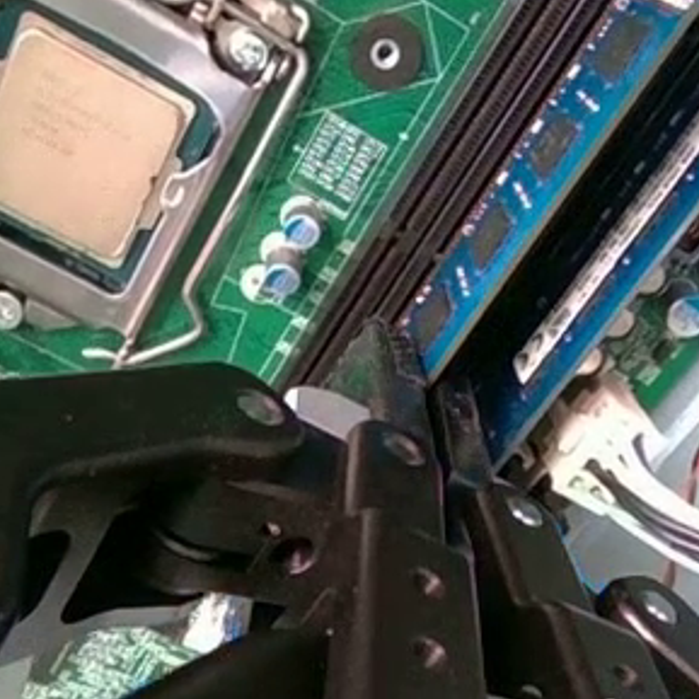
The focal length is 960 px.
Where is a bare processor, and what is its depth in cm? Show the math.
Pixel: (73, 129)
Edge pixels: (24, 224), (116, 59)
Apparent size = sqrt((116 - 24)^2 + (224 - 59)^2) = 189 px
Real size: about 3.2 cm
Distance = focal length * real size / apparent size = 960 * 3.2 / 189 = 16.3 cm
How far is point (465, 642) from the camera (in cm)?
9.1
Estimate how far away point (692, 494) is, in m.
0.209
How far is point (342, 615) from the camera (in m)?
0.092
